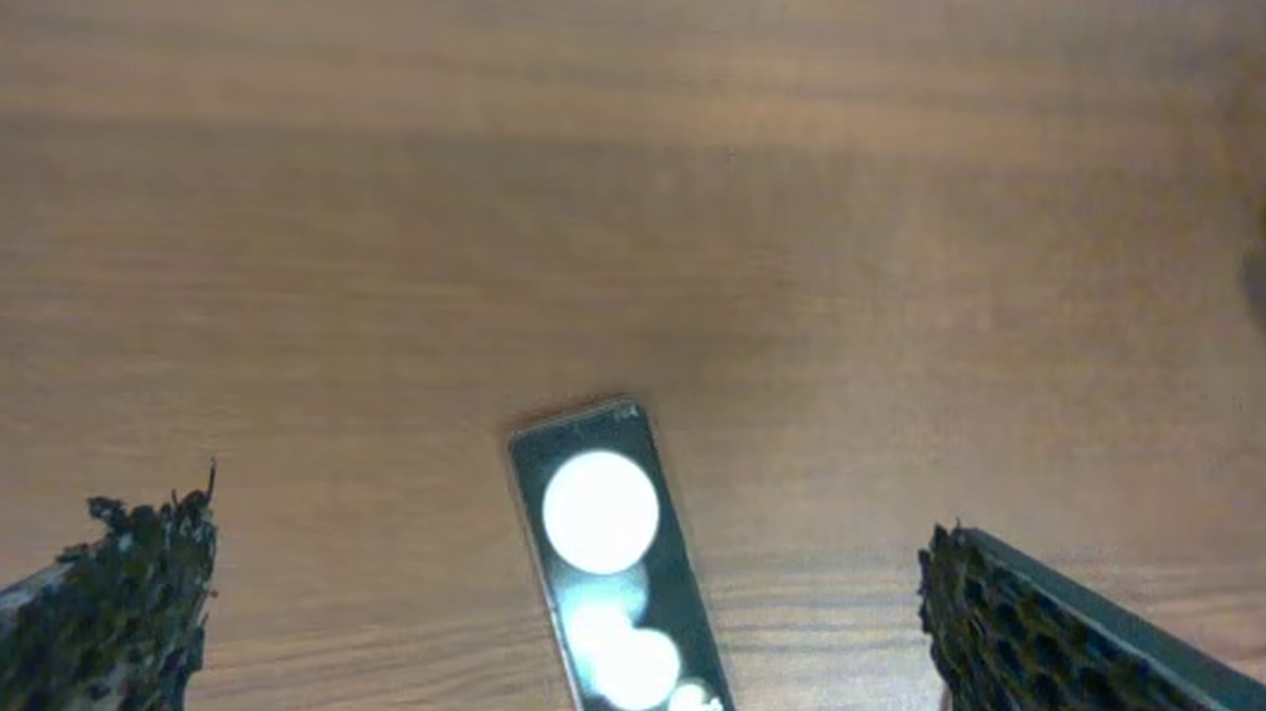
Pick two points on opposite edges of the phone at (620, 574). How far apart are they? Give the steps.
Actual size ≈ 7.0 cm
Edge pixels: (547, 596), (685, 555)
Size in pixels = √((685 - 547)² + (596 - 555)²) = 144 px
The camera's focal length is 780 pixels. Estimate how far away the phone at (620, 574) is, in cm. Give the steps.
Depth = focal length × actual size / size in pixels = 780 × 7.0 / 144 = 37.9 cm
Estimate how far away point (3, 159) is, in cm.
36.1
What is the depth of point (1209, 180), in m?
0.518
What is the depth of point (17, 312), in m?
0.348
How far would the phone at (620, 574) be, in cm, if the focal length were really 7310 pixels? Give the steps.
Depth = focal length × actual size / size in pixels = 7310 × 7.0 / 144 = 355.3 cm
